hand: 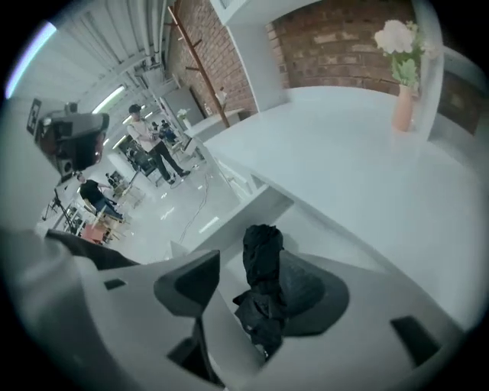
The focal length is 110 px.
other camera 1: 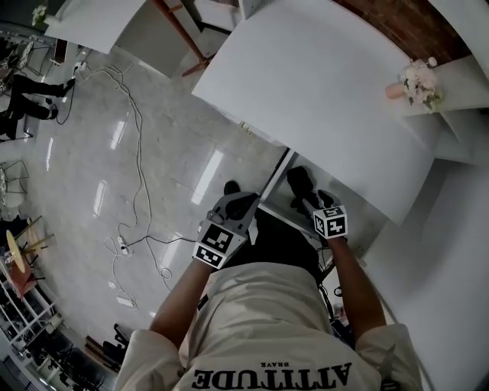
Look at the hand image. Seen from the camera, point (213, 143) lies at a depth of 45.6 cm.
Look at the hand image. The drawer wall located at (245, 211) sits 24.2 cm from the camera.
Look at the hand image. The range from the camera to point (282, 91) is 54.6 cm.
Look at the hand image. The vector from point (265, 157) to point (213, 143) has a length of 30.7 cm.
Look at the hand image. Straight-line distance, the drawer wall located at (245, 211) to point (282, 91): 75.6 cm.
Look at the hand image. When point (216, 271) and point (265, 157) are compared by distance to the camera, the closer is point (216, 271).
